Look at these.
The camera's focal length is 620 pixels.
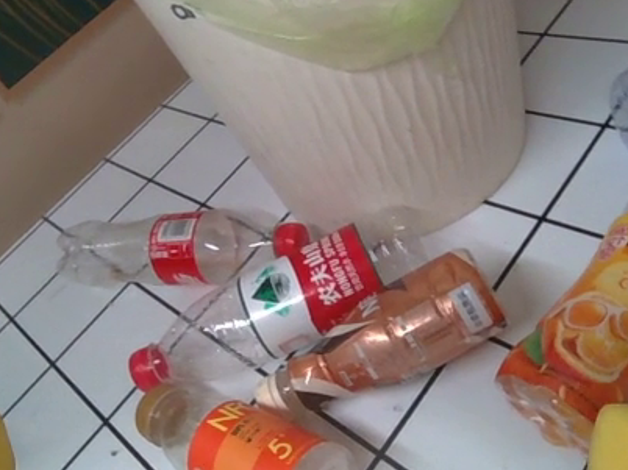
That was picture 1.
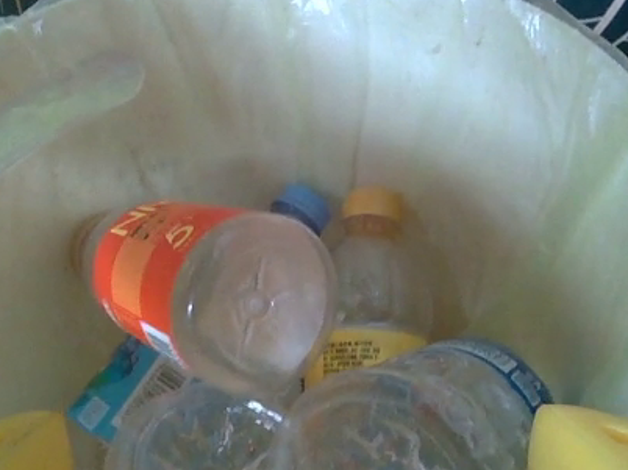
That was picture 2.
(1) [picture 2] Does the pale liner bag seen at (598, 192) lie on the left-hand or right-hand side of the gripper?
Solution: Right
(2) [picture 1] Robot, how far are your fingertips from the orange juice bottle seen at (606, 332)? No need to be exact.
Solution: 26 cm
